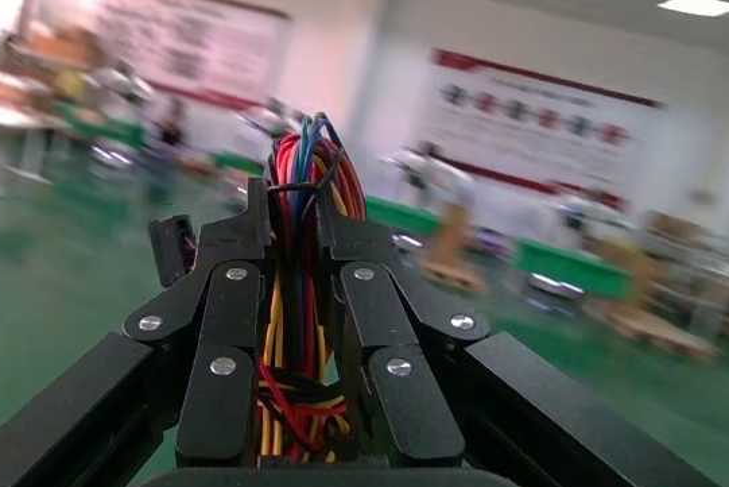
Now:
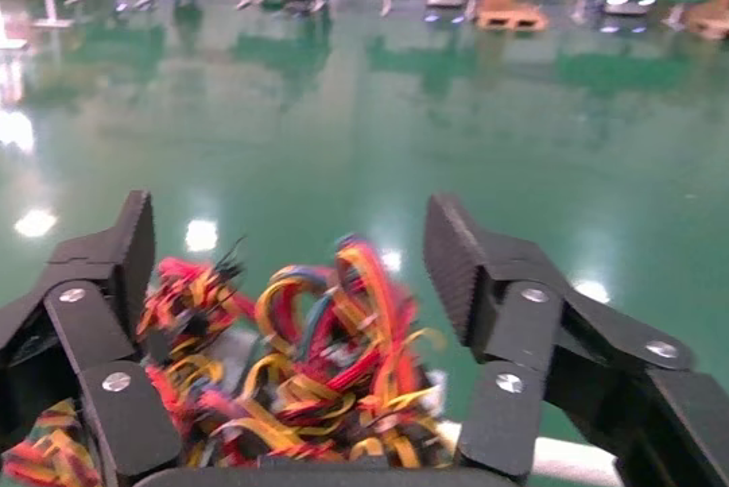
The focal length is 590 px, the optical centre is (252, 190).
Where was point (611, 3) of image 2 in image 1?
[542, 281]
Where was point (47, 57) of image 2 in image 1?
[11, 204]
